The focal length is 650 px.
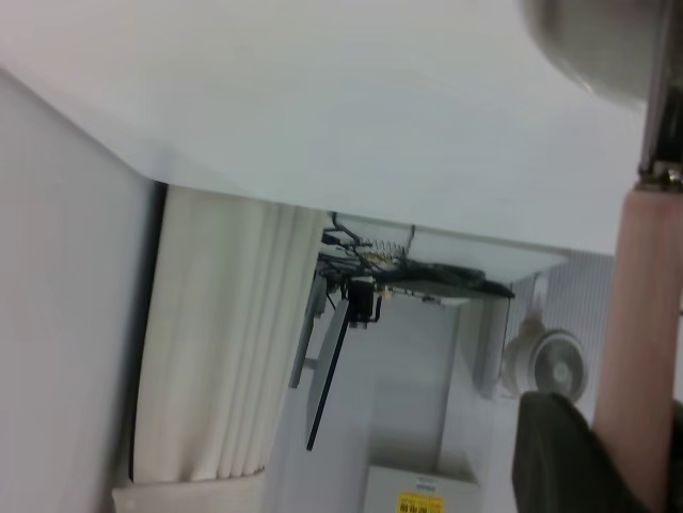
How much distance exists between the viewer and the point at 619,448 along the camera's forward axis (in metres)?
0.10

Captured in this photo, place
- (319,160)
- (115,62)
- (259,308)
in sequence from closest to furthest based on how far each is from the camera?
(115,62) → (319,160) → (259,308)

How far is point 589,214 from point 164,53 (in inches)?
14.12

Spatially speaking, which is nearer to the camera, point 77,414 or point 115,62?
point 115,62

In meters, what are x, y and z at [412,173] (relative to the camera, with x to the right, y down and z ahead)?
(0.063, -0.072, 0.530)

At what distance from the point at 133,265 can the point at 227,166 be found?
0.797 feet

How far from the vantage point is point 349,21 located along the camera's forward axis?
307mm

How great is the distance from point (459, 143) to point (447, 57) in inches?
4.71

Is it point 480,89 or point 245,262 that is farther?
point 245,262

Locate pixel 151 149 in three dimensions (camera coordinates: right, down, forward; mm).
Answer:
(-175, -107, 618)

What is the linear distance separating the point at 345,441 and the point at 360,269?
119.4 cm

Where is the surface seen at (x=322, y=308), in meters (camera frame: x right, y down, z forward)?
(-0.045, 0.163, 2.260)

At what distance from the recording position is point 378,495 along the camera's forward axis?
2840mm

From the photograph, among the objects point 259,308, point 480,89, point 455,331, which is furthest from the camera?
point 455,331

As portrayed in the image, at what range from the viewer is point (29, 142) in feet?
1.74

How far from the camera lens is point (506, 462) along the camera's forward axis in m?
2.83

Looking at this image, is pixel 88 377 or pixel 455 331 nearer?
pixel 88 377

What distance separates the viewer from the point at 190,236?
2.604 feet

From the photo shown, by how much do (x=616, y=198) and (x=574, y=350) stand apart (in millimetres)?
1920

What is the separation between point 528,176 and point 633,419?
1.310 ft

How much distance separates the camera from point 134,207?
2.528 feet

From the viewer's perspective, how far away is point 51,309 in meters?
0.61

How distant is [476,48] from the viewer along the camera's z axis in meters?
0.31
